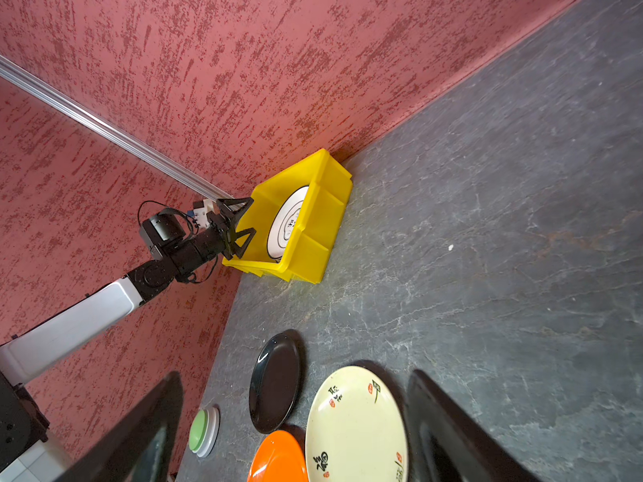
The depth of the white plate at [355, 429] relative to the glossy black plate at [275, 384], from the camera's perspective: closer.
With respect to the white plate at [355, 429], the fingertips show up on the left side of the frame.
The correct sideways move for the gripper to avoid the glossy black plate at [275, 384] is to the right.
